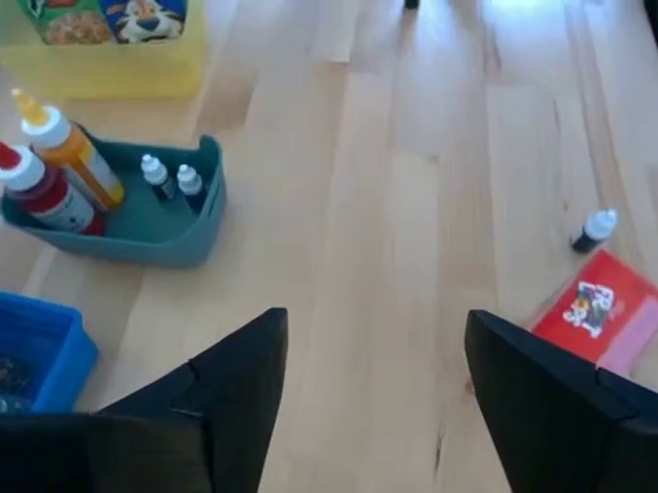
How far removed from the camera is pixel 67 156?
12.85 inches

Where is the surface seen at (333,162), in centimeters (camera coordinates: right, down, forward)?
(0.5, -7.7, 41.0)

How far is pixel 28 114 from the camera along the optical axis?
0.301 m

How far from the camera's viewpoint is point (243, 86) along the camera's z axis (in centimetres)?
45.8

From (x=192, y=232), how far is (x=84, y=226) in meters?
0.106

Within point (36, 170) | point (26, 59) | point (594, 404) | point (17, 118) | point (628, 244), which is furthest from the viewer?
point (17, 118)

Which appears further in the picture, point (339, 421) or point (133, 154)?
point (133, 154)

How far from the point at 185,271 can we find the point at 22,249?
144 mm

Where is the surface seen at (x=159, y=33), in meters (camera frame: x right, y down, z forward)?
(-0.168, -0.212, 0.442)

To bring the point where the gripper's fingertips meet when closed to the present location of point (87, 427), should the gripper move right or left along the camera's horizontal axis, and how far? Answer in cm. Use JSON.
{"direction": "left", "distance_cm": 3.1}

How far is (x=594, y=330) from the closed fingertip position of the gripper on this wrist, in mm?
151

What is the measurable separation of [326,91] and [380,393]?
299 mm

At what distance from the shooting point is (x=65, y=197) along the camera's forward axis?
0.325m

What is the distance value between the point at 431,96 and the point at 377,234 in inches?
6.71

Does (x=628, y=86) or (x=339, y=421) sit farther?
(x=628, y=86)

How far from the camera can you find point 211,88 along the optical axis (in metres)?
0.458

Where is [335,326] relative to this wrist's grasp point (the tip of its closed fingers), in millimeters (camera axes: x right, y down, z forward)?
(-7, 41, 228)

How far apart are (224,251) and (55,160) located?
0.138 meters

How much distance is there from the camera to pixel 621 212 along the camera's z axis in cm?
37.7

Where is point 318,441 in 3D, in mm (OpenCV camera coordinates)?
(-7, 133, 300)

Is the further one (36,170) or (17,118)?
(17,118)

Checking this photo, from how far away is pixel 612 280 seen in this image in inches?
8.63

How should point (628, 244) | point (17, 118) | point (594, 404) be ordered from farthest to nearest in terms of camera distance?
point (17, 118), point (628, 244), point (594, 404)

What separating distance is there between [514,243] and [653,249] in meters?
0.114

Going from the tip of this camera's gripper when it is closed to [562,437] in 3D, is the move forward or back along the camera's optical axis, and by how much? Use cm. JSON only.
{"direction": "back", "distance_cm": 4.2}

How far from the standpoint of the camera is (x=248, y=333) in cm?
8.8

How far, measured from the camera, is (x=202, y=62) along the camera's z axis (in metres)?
0.465
